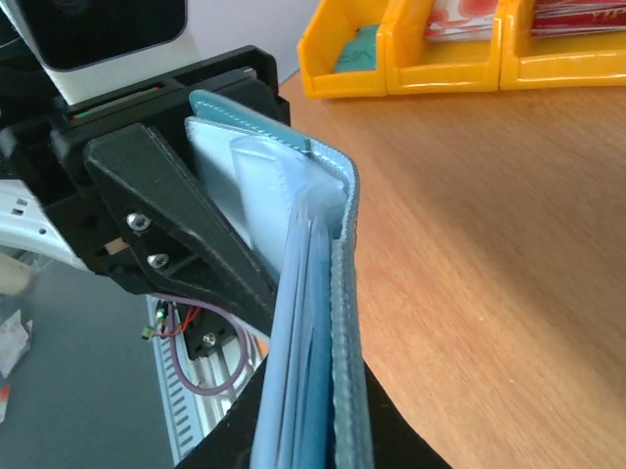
Depth-wise, how much farther is the spot at [582, 121] than the spot at [527, 445]? Use mm.
Answer:
82 mm
Which has more distance from the camera: the spot at [99, 154] or the spot at [256, 386]?
Answer:
the spot at [99, 154]
Tell me if the spot at [27, 295] is beyond 300 mm from the camera.
Answer:
yes
